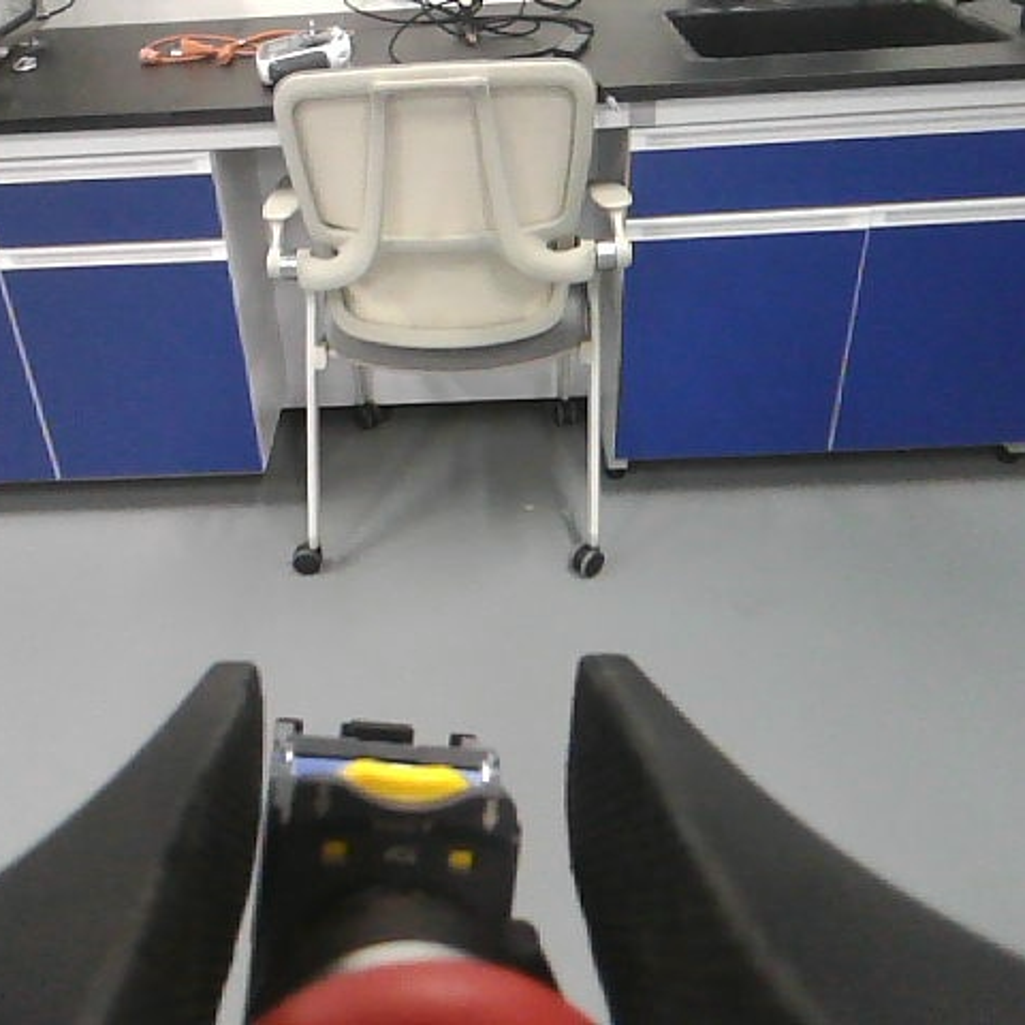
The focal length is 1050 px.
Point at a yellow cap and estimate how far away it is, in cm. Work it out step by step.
Position in the image: (413, 784)
Endpoints: (344, 776), (467, 787)
Size in the image = √((467 - 344)² + (787 - 776)²) = 123 px
Physical size ≈ 1.3 cm
Depth = focal length · physical size / size in the image = 1050 · 1.3 / 123 = 11.1 cm
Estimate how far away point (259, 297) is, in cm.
195.9
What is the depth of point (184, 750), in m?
0.09
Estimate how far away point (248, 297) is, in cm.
189.4
